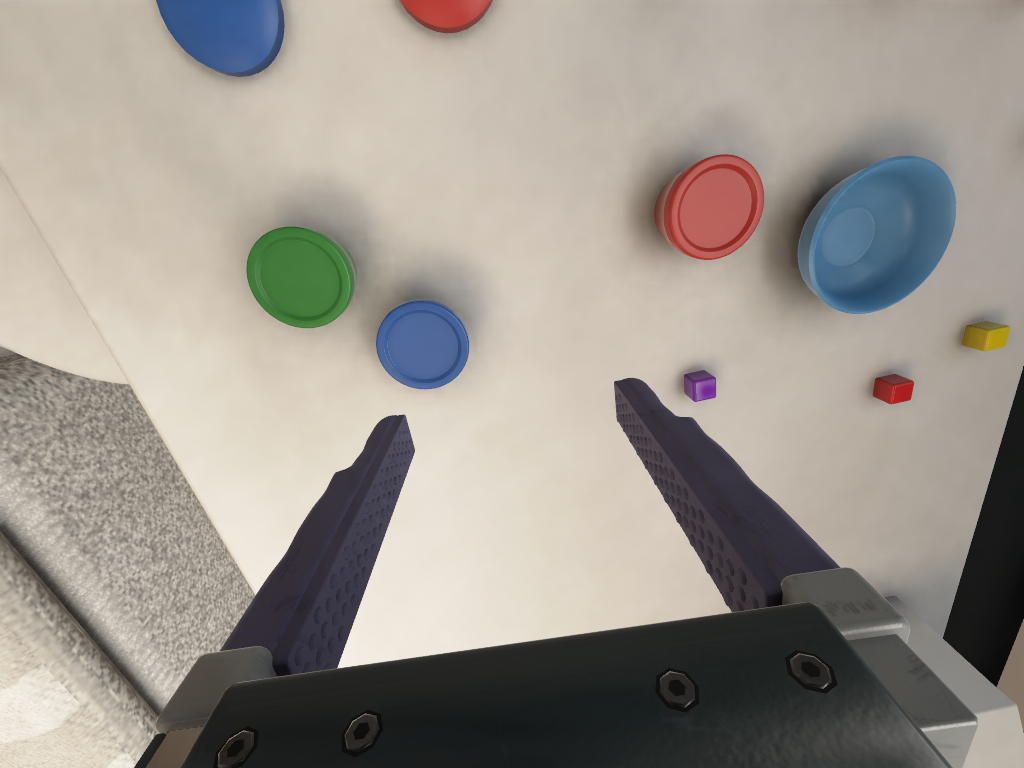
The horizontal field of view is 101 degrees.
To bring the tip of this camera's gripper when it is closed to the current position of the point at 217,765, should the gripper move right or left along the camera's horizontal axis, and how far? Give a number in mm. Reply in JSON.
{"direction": "left", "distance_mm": 34}

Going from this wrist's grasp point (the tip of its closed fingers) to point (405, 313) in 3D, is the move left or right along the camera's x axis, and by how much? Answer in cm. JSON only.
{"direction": "left", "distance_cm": 6.5}

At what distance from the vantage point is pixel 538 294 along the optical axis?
11.88 inches

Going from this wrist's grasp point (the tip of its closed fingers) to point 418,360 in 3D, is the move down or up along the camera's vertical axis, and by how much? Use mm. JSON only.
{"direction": "up", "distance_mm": 28}

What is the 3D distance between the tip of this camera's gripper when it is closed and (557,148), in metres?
0.19

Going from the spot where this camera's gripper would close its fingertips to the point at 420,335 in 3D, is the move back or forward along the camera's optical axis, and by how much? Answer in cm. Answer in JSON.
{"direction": "forward", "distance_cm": 10.1}

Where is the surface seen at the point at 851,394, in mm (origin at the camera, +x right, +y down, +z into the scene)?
(283, 9, 356)

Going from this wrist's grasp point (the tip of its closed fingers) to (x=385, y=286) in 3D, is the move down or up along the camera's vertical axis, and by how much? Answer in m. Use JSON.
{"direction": "up", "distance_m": 0.079}

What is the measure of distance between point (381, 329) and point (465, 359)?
0.06 meters

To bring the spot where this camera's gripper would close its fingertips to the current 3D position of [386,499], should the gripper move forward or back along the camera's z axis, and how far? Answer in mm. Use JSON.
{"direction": "back", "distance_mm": 39}

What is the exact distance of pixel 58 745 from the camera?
56.7cm

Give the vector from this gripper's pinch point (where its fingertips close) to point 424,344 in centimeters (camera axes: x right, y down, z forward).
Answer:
(-5.6, -3.8, 10.3)

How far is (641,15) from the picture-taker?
9.68 inches

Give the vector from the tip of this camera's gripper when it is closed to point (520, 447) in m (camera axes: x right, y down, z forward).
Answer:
(0.007, 0.039, 0.180)

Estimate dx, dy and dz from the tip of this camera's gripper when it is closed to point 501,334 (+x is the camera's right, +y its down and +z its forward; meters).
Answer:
(-0.008, -0.049, 0.143)

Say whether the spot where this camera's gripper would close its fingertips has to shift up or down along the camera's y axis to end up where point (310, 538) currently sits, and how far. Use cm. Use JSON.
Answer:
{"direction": "down", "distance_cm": 2.4}

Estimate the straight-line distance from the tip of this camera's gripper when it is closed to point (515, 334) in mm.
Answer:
152

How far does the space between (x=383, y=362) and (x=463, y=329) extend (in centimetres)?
5.5

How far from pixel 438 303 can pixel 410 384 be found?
0.184 ft

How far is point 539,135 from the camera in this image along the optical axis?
26.4 cm
